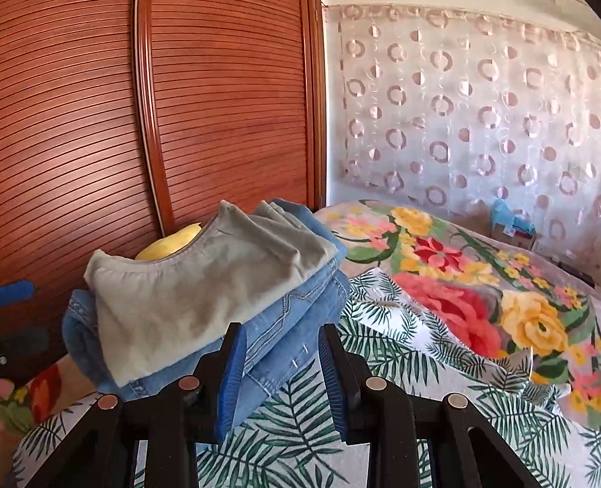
What's the camera depth reading for the surface at (378, 63)? Reply in plain English. The range from the camera to the surface at (378, 63) is 1558mm.
What's the camera depth reading for the floral blanket at (486, 297)? Reply in plain English. The range from the camera to the floral blanket at (486, 297) is 700mm.
What's the camera depth reading for the jeans at (284, 328)? Reply in plain English. The range from the camera to the jeans at (284, 328) is 243mm.
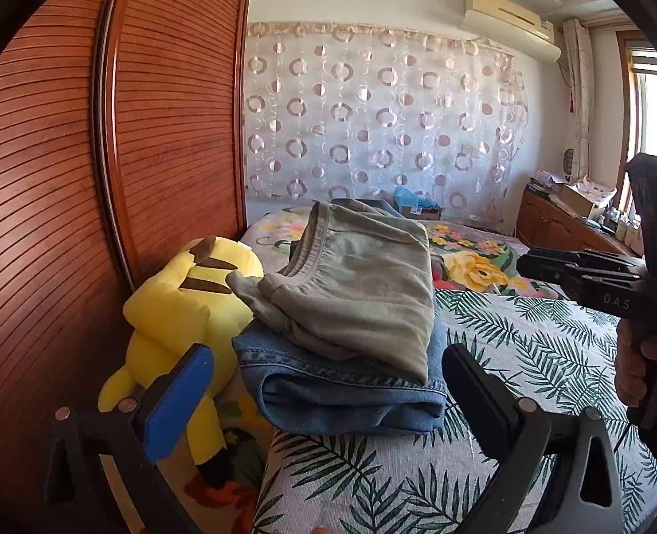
What's the camera depth reading for the slatted wooden wardrobe at (112, 151)? Reply in plain English. The range from the camera to the slatted wooden wardrobe at (112, 151) is 387mm.
What's the camera depth reading for the circle-print curtain at (378, 115)? Reply in plain English. The range from the camera to the circle-print curtain at (378, 115) is 1663mm.
What's the camera depth reading for the leaf-print bedcover at (511, 351)? Reply in plain English. The range from the camera to the leaf-print bedcover at (511, 351) is 288mm.
